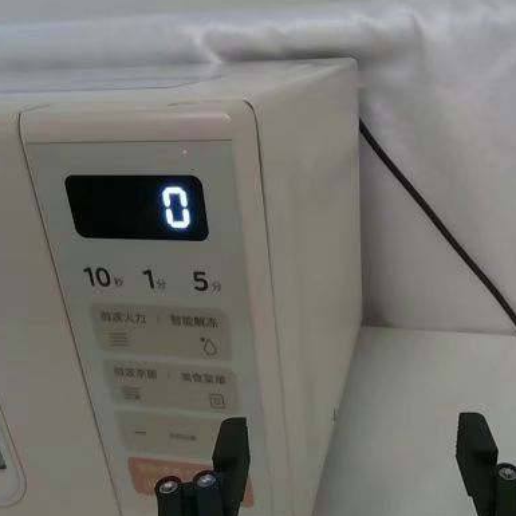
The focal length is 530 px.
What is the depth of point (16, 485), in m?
0.261
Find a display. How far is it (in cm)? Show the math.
Position in the image: (118, 207)
Endpoints: (136, 176), (136, 239)
Size in pixels = 239 - 176 = 63 px
Actual size ≈ 2.3 cm
Distance = focal length · actual size / size in pixels = 530 · 2.3 / 63 = 19.3 cm
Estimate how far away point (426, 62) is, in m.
0.413
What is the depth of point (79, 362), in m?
0.219
